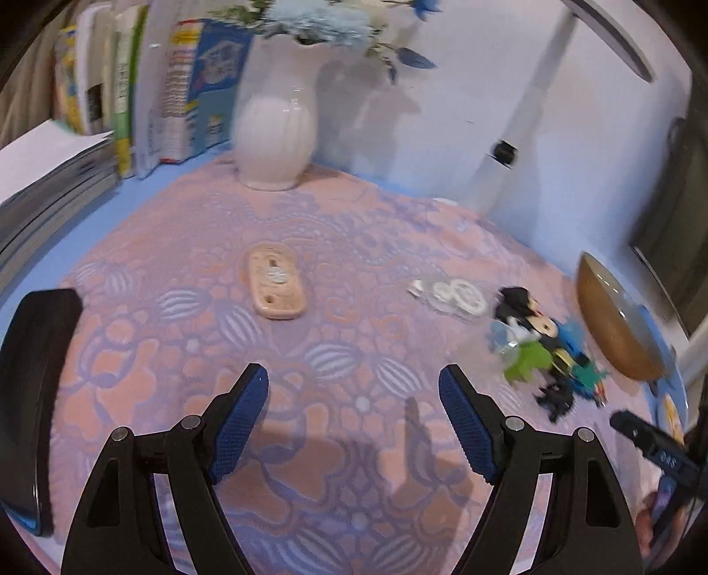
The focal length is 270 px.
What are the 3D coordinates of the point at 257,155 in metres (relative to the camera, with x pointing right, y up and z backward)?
(-0.094, 0.140, -0.237)

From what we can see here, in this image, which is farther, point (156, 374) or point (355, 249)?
point (355, 249)

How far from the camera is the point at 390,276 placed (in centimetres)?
22.8

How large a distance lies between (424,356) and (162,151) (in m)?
0.396

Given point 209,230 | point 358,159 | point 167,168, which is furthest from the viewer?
point 358,159

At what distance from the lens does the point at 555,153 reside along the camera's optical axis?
1.083ft

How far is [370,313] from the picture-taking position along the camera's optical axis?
0.191 metres

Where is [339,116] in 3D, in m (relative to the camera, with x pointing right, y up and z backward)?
(-0.018, 0.280, -0.361)

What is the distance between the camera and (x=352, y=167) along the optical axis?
1.378 ft

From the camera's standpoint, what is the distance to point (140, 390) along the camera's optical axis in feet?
0.326

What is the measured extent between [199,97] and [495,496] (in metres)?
0.439

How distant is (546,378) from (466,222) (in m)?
0.221

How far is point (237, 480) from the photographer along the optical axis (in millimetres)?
93

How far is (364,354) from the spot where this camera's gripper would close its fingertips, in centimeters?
3.7

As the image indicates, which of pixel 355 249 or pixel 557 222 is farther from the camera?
pixel 557 222

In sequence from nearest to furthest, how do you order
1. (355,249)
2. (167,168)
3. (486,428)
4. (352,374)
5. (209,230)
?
(486,428) < (352,374) < (209,230) < (355,249) < (167,168)

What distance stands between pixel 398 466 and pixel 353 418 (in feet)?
0.120

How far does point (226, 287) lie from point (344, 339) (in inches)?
3.26

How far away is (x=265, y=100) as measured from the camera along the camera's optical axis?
0.205 metres

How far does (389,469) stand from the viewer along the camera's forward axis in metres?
0.118

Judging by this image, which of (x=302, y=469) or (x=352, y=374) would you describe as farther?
(x=352, y=374)

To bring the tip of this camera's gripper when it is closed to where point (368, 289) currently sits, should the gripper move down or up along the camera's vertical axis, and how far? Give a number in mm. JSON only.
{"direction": "up", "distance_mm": 39}

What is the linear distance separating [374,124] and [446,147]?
0.121 metres

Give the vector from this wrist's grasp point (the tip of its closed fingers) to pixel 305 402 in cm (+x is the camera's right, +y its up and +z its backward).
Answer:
(-2.4, -2.1, -0.2)

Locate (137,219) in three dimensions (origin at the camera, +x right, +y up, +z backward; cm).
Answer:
(-18.9, 6.7, -18.0)

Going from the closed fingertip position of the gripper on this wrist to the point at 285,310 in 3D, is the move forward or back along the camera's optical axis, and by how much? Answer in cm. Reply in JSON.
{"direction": "forward", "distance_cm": 3.1}

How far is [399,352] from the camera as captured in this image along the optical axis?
17.5 centimetres
